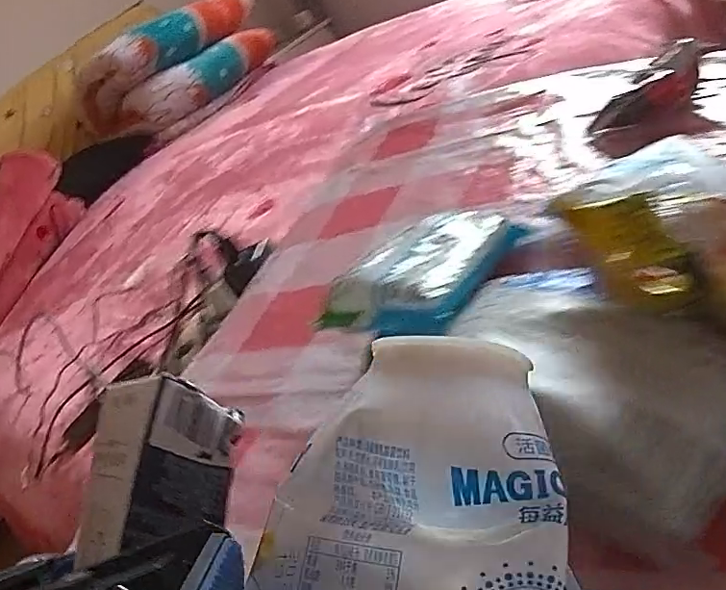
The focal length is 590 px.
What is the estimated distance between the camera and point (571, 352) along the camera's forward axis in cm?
17.4

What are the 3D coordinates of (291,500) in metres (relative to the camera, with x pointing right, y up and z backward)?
(-0.014, -0.039, -0.108)

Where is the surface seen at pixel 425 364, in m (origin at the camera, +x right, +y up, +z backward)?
(0.012, -0.013, -0.114)

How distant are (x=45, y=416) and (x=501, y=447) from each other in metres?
0.773

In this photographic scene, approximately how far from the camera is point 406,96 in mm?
939

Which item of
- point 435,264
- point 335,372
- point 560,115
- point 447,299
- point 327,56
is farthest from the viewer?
point 327,56

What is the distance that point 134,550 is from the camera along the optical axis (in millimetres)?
147

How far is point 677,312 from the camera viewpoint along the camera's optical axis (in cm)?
16.7

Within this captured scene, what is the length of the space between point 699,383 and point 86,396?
0.709 metres

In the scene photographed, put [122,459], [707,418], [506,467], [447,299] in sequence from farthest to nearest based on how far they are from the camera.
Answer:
[447,299] > [122,459] > [707,418] > [506,467]

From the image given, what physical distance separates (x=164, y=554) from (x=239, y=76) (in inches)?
87.43

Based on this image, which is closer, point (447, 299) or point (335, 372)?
point (447, 299)

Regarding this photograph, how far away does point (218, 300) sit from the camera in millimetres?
581

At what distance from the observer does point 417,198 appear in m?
0.399

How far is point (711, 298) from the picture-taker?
0.501 ft

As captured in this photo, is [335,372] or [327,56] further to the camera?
[327,56]

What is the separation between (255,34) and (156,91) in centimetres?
50.0

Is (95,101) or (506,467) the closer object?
(506,467)

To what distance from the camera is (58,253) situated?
5.164 ft

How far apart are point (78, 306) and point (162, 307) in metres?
0.378

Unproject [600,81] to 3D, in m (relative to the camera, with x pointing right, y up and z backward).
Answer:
(0.182, 0.175, -0.421)

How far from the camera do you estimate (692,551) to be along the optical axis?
0.138 m

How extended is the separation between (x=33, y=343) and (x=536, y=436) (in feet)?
3.845
